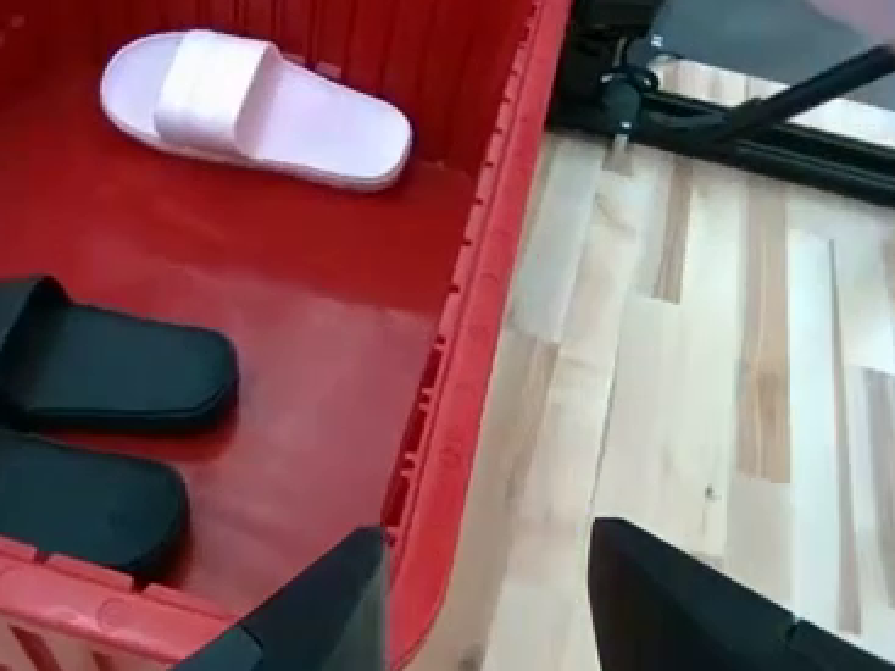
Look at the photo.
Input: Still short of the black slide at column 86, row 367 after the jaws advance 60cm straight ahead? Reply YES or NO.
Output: NO
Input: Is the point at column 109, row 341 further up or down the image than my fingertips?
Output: up
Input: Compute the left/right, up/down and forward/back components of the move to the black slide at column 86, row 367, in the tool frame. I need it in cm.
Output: 22.0 left, 7.8 down, 37.0 forward
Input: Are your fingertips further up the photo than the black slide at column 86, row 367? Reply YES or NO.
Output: NO
